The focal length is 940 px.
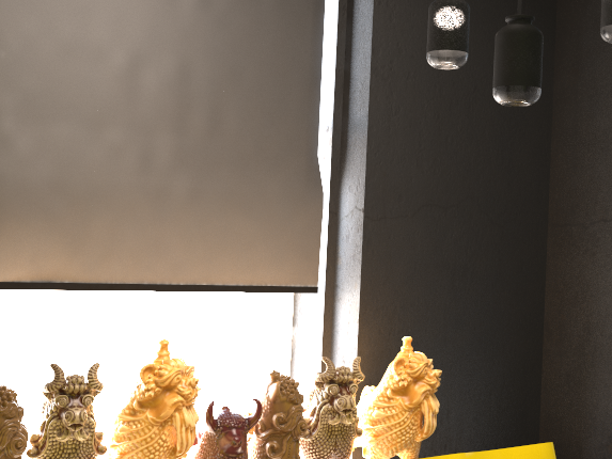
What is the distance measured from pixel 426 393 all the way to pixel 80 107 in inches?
71.0

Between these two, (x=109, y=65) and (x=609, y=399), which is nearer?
(x=109, y=65)

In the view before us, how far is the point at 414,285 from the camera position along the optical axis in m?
4.40

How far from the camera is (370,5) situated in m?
4.26

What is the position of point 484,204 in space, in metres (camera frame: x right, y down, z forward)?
(0.85, -0.12, 4.60)

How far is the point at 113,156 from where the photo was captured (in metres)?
3.86

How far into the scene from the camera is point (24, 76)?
12.0 feet

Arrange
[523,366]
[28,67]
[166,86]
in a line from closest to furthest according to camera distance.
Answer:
[28,67]
[166,86]
[523,366]

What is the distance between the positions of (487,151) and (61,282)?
212 cm

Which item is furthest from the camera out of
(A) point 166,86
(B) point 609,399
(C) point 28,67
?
(B) point 609,399

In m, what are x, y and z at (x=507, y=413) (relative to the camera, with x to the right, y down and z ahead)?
(0.98, 0.89, 4.71)

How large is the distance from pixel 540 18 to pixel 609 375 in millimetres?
1756

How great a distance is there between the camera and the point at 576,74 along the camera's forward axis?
15.4 feet

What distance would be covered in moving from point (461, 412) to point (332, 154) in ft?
4.49

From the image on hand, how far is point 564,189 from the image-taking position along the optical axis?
472cm

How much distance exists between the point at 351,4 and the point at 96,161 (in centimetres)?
144

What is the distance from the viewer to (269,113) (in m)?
4.23

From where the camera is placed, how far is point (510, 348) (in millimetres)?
4703

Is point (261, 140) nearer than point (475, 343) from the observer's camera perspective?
Yes

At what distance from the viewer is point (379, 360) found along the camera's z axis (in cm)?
431

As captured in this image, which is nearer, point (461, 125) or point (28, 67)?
point (28, 67)

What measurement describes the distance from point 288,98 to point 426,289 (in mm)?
1090

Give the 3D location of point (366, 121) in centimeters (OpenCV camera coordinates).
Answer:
(27, -49, 425)
